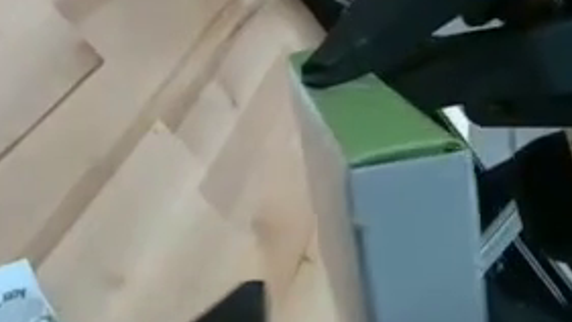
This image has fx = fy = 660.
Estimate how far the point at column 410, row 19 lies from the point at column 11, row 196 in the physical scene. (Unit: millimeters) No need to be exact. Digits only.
227

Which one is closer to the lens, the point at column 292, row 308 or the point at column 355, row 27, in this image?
point at column 355, row 27

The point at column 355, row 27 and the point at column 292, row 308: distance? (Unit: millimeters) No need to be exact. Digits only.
316

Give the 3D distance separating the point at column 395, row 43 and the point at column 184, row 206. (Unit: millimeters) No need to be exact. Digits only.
284

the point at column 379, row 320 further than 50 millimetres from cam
yes

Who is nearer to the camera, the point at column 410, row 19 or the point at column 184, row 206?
point at column 410, row 19

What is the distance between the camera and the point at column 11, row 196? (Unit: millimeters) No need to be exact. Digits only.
302

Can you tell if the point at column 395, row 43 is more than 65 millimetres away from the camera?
yes

